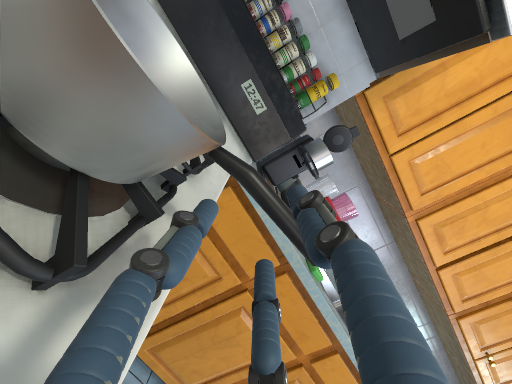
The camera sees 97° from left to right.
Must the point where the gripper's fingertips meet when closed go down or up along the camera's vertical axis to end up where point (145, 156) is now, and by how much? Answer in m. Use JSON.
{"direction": "up", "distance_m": 0.054}

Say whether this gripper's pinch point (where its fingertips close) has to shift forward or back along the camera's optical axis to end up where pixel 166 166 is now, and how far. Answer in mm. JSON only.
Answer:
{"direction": "forward", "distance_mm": 25}

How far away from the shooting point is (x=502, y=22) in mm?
355

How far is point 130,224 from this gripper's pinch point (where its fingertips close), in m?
0.122

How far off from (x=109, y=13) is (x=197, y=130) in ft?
0.543

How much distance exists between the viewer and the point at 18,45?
0.380ft

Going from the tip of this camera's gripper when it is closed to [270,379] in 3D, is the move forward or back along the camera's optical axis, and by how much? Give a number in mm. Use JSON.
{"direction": "back", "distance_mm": 56}

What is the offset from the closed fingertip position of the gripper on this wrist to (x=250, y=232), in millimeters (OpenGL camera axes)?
(-19, -108, -606)

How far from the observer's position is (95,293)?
0.168 m

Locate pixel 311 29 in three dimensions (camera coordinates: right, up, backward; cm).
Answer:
(17.0, 49.6, -69.6)

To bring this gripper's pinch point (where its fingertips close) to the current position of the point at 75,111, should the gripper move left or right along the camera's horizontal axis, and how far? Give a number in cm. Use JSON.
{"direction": "left", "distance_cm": 10.2}

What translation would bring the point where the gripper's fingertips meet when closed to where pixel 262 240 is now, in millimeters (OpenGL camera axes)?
(22, -137, -615)

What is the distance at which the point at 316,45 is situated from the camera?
2.326 ft

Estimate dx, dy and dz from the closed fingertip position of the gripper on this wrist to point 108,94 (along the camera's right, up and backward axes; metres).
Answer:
(-0.080, 0.082, 0.041)

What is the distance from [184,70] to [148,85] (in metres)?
0.163

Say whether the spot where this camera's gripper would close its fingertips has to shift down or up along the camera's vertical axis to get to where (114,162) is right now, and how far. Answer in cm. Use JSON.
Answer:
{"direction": "up", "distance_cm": 5.0}

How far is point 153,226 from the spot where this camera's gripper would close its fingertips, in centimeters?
15.3

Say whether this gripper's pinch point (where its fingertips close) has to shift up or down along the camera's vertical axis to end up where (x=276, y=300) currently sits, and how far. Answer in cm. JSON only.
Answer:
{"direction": "down", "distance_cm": 4.3}

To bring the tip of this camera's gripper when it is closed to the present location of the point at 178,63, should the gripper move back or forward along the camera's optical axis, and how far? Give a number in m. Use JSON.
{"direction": "forward", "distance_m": 0.092}

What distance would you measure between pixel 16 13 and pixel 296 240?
236mm
